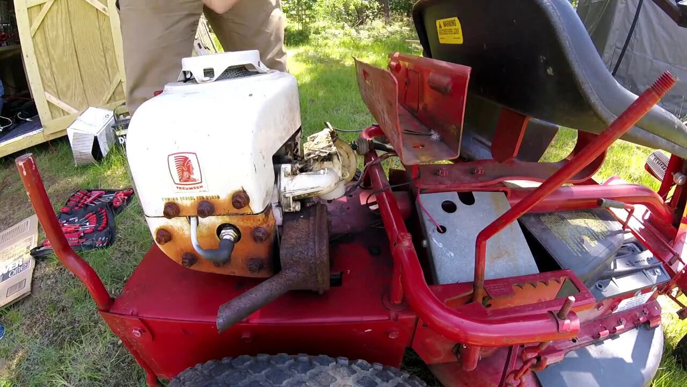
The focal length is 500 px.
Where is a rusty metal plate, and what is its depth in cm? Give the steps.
Location: (208, 238)
Opposite edges: (153, 234), (271, 248)
Size in pixels = √((271 - 153)² + (248 - 234)²) = 119 px
Actual size ≈ 14.6 cm
Distance from the camera = focal length × actual size / size in pixels = 500 × 14.6 / 119 = 61.3 cm
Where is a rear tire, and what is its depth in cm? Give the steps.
Location: (292, 374)
Opposite edges: (179, 374), (424, 384)
Size in pixels = √((424 - 179)² + (384 - 374)²) = 245 px
Actual size ≈ 28.9 cm
Distance from the camera = focal length × actual size / size in pixels = 500 × 28.9 / 245 = 59.0 cm
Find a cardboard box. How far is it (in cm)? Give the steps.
Location: (91, 135)
Opposite edges: (79, 164), (102, 109)
Size in pixels = √((102 - 79)² + (164 - 109)²) = 60 px
Actual size ≈ 18.9 cm
Distance from the camera = focal length × actual size / size in pixels = 500 × 18.9 / 60 = 157.5 cm
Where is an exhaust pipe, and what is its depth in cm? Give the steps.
Location: (294, 266)
Opposite edges: (221, 332), (327, 220)
Size in pixels = √((327 - 221)² + (332 - 220)²) = 154 px
Actual size ≈ 18.6 cm
Distance from the camera = focal length × actual size / size in pixels = 500 × 18.6 / 154 = 60.4 cm
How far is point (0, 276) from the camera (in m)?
1.106
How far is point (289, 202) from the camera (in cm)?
63.8
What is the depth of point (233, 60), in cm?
70.7
